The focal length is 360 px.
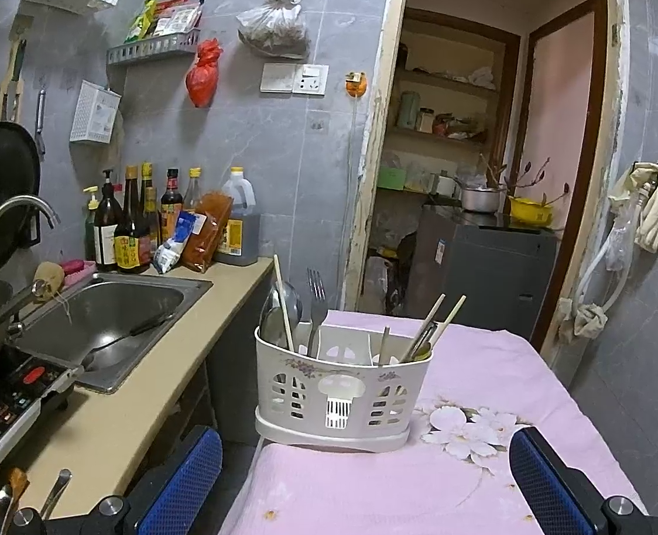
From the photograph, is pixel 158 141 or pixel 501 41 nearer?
pixel 158 141

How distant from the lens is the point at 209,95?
852 millimetres

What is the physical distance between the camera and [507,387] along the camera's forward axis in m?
0.519

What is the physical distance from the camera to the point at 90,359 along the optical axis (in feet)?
2.085

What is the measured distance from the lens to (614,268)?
772mm

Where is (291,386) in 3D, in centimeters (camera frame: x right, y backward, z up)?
(-4.0, -35.2, -11.9)

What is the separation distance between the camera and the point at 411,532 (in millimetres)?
264

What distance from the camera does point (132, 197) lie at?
30.88 inches

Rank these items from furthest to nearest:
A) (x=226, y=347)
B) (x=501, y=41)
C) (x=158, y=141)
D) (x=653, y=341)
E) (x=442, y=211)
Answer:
(x=501, y=41)
(x=442, y=211)
(x=226, y=347)
(x=158, y=141)
(x=653, y=341)

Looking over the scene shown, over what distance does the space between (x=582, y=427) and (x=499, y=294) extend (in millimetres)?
1020

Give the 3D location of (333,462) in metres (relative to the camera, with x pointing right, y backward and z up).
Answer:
(0.002, -0.356, -0.213)

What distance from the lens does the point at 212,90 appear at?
33.34 inches

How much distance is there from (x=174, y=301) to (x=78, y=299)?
10.03 inches

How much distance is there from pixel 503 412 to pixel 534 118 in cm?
182.2

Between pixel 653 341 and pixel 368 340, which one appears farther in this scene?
pixel 653 341

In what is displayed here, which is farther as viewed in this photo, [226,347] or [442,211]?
[442,211]

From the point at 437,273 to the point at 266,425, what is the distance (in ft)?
3.965

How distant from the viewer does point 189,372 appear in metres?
0.487

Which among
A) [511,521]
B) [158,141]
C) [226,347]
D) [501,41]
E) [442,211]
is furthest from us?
[501,41]

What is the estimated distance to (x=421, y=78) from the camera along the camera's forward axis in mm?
1988

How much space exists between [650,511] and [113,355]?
132.7cm

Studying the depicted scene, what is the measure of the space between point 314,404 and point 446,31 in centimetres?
234.2

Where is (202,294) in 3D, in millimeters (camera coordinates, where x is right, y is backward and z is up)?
(-269, -732, -50)
